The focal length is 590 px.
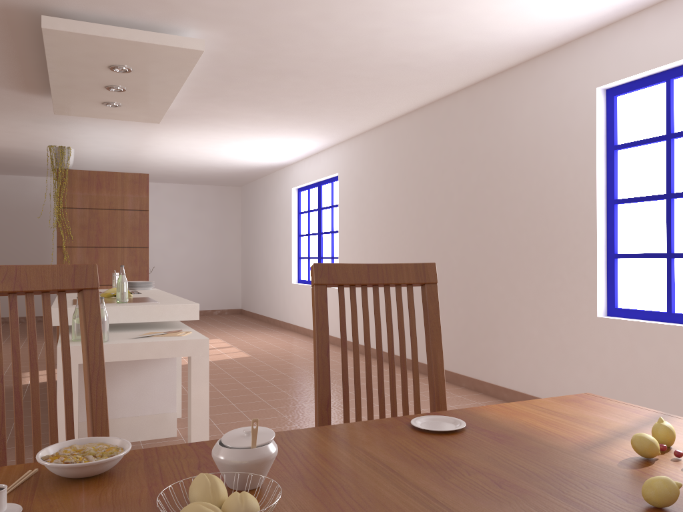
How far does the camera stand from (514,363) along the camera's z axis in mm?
4385

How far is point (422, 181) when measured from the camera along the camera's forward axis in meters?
5.55

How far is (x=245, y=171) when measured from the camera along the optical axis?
9535mm

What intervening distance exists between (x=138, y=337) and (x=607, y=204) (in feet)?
9.61

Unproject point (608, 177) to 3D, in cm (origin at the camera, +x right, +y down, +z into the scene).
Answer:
(168, -50, 372)

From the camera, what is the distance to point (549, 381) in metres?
4.06

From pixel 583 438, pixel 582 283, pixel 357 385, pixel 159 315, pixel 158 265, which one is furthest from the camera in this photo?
pixel 158 265

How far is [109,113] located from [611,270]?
13.9ft

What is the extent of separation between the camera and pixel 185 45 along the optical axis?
3.61 metres

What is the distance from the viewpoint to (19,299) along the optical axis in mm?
10041

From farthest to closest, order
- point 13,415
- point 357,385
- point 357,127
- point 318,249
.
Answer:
1. point 318,249
2. point 357,127
3. point 13,415
4. point 357,385

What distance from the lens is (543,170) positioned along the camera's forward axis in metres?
4.11

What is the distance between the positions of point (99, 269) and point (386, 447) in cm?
578

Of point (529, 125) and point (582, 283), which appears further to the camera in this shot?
point (529, 125)

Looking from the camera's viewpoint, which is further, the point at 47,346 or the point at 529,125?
the point at 529,125

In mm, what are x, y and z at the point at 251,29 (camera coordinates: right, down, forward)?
(-557, -1406, 3674)

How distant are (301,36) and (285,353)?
388cm

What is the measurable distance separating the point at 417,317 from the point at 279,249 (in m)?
4.21

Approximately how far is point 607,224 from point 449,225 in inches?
63.4

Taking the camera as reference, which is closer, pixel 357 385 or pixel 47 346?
pixel 47 346

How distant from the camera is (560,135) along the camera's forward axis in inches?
156

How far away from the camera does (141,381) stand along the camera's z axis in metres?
3.49

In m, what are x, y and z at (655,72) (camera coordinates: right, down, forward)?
(1.80, -1.05, 3.39)
